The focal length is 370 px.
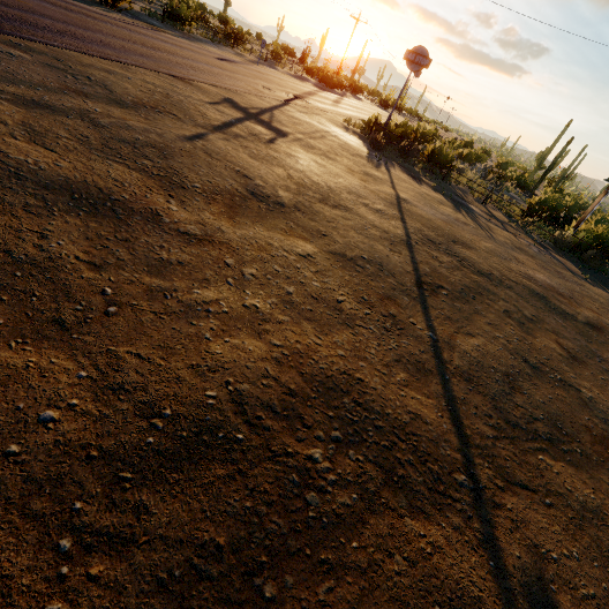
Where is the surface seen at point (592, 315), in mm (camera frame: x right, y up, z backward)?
(8265, -342, -10515)

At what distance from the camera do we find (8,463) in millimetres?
2135

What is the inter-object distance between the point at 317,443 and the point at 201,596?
1440mm

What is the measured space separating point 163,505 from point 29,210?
11.5 ft

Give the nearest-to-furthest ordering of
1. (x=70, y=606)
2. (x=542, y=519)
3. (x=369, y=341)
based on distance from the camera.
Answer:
(x=70, y=606)
(x=542, y=519)
(x=369, y=341)

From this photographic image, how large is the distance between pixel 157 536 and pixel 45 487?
718 mm

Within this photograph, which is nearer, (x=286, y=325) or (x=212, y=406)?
(x=212, y=406)

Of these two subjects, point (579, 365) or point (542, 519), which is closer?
point (542, 519)

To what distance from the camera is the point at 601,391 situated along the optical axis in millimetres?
6587

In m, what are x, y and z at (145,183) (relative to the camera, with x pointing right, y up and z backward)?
(-2.35, 1.77, -5.65)

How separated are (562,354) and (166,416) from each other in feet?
24.9

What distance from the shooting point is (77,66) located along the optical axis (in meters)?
8.80

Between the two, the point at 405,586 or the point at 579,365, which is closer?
the point at 405,586

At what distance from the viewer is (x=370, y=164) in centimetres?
1501

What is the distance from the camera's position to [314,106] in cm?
2185

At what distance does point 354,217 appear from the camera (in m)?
8.68

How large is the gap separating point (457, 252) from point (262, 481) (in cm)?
881

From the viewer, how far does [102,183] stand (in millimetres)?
5031

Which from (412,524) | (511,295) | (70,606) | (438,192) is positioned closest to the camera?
(70,606)

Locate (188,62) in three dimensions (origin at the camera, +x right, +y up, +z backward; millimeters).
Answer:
(-4621, 9587, -15521)

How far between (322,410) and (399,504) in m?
1.06

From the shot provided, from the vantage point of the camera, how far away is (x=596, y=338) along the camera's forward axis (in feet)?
29.7

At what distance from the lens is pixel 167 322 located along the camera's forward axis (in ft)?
12.0
